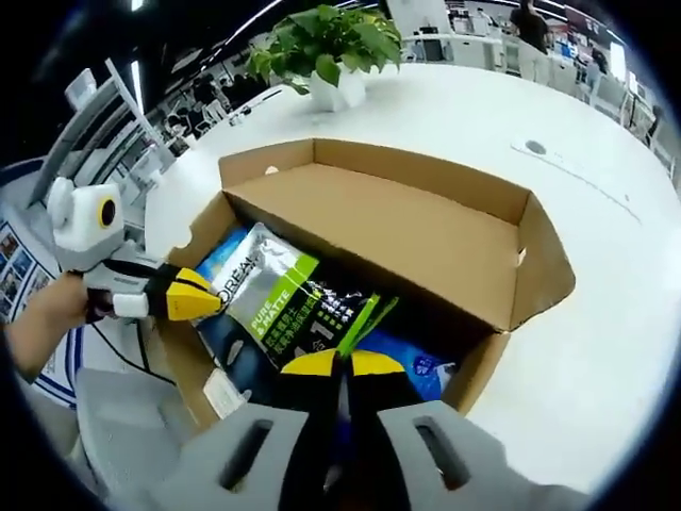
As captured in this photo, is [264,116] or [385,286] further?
[264,116]

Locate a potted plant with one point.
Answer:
[325,48]

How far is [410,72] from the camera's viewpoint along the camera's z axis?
57.1 centimetres

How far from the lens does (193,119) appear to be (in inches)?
144.88

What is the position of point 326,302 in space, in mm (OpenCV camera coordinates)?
(-10, 33, 142)

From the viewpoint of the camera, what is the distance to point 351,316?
136mm

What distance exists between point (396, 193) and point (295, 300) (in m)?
0.14

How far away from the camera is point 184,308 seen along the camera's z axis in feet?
0.46

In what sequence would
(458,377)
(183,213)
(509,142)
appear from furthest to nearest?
(183,213)
(509,142)
(458,377)

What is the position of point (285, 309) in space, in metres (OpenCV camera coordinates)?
(-0.038, 0.039, 0.147)

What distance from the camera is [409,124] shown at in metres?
0.35

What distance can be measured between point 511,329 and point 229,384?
0.18 m

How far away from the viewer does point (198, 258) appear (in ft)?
0.77

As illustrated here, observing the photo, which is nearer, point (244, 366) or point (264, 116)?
point (244, 366)

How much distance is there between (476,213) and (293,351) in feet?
0.65

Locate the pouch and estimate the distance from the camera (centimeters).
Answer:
(280, 308), 14.9 centimeters

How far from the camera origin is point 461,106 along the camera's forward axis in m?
0.35

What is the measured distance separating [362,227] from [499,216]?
0.15 metres

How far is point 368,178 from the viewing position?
258mm
